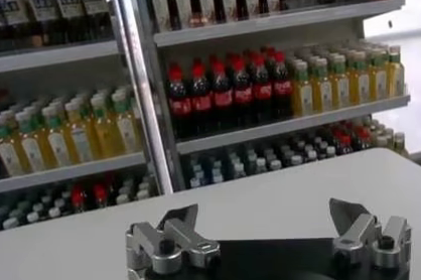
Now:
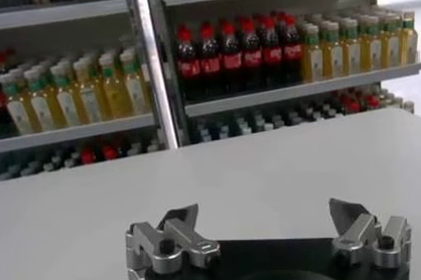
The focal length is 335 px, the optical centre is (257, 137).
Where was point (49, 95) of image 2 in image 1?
[41, 135]
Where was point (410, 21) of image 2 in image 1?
[396, 55]
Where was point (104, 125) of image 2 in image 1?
[95, 164]
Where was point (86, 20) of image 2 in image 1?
[79, 60]
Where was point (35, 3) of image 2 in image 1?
[28, 47]
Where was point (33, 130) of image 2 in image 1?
[23, 171]
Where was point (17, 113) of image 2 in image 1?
[7, 155]
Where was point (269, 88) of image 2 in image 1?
[260, 123]
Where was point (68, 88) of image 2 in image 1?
[60, 128]
